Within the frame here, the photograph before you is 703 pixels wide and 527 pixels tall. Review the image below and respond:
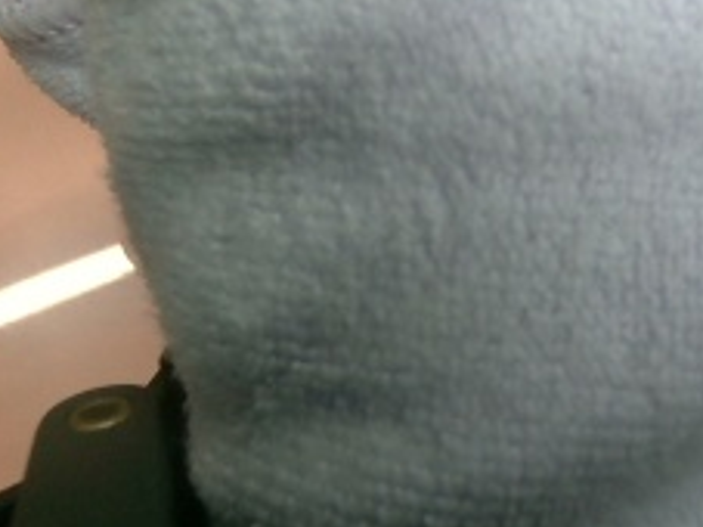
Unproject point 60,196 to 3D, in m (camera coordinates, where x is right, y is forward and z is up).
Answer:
(-0.082, 0.202, 0.019)

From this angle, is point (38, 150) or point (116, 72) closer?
point (116, 72)

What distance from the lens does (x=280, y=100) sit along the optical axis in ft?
0.177

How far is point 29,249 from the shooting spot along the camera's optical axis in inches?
7.78

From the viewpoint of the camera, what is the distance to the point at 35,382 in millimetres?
192

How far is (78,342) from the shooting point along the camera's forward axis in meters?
0.196

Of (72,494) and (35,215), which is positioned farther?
(35,215)

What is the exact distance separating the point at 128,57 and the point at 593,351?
47mm

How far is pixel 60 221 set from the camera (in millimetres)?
201

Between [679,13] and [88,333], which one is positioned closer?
[679,13]

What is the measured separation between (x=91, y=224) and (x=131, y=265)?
0.016 meters

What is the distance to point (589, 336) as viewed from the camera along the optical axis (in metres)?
0.053

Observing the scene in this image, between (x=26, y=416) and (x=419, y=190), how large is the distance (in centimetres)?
17.1

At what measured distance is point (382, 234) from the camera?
5.4 centimetres

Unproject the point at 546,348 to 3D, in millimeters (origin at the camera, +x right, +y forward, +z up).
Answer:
(16, 54, -7)

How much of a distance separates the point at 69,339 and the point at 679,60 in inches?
7.22

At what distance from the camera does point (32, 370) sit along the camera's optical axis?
193 millimetres

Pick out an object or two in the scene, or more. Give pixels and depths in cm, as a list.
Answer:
- towel [524,240]: 5.2 cm
